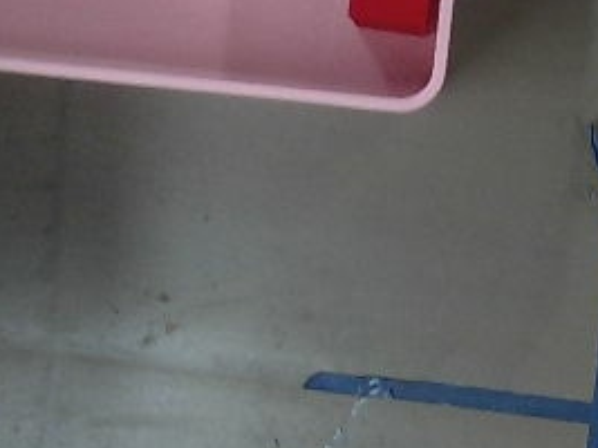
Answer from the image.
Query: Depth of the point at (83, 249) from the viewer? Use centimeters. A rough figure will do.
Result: Approximately 49 cm.
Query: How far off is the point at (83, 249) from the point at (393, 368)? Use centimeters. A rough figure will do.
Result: Approximately 15 cm.
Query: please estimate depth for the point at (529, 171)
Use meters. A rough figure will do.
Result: Approximately 0.44 m.
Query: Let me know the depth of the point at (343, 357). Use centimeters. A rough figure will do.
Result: Approximately 47 cm.
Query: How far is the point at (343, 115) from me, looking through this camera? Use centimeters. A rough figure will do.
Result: Approximately 46 cm.
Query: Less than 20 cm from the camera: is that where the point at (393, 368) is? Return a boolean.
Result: False
